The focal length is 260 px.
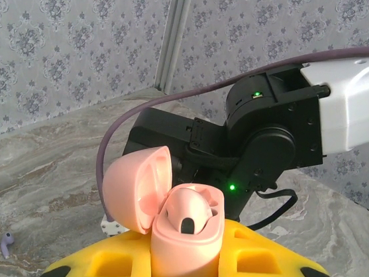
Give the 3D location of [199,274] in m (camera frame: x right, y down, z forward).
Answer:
(0.004, 0.035, 0.067)

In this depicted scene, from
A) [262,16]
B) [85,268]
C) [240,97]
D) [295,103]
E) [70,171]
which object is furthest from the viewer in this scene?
[262,16]

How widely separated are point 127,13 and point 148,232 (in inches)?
26.23

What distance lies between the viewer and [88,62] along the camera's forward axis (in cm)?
61.1

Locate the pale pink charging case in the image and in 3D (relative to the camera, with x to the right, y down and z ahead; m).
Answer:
(187, 238), at (0.001, 0.026, 0.066)

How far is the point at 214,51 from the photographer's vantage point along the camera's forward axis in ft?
2.484

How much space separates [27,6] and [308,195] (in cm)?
67.1

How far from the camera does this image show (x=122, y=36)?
66.3 cm

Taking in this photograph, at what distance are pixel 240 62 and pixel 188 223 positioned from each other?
714 millimetres

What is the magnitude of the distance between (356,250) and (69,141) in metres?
0.595

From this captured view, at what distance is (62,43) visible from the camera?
534mm

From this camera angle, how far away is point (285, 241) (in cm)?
45.8

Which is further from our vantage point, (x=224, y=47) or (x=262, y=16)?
(x=224, y=47)

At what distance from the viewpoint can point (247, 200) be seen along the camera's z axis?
235mm

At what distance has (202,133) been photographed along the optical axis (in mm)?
231

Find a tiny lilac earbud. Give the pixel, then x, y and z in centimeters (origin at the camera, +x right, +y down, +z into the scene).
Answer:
(6, 244), at (-23.2, 13.9, 33.0)

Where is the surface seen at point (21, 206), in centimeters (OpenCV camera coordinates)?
(-24.5, 10.3, 38.3)

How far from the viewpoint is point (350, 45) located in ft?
1.877

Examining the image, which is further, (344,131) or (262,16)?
(262,16)
